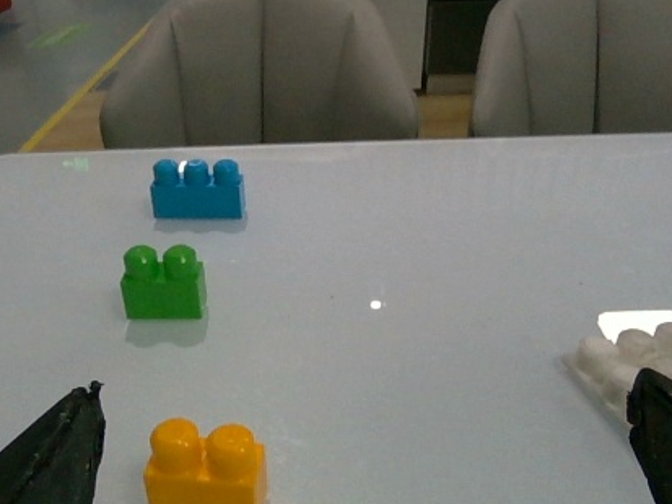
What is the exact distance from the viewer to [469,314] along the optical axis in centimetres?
55.7

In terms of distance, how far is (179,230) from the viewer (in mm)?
680

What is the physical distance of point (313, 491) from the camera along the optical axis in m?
0.40

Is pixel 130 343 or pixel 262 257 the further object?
pixel 262 257

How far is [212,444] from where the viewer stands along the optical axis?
0.35 m

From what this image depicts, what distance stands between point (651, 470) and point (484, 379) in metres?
0.40

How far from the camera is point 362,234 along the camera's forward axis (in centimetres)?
67.9

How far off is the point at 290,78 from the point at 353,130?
0.12m

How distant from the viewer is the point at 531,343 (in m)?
0.52

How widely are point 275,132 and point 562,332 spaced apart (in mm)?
587

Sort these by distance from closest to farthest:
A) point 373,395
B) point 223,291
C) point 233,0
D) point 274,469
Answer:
point 274,469, point 373,395, point 223,291, point 233,0

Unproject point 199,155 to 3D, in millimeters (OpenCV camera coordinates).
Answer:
(-191, -135, 894)

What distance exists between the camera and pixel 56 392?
0.47 m

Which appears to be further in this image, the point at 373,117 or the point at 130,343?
the point at 373,117

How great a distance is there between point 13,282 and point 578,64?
0.82 m

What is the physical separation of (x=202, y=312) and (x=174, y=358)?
58 mm

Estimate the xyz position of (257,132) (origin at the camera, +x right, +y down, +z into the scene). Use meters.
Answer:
(-0.120, -0.183, 0.989)

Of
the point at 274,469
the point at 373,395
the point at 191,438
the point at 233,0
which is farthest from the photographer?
the point at 233,0

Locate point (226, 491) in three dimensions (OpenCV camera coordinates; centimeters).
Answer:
(-6.0, 13.2, 35.4)

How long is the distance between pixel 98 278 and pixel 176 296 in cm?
11.9

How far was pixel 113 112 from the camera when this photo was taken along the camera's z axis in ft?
3.21

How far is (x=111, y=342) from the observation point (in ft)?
1.69
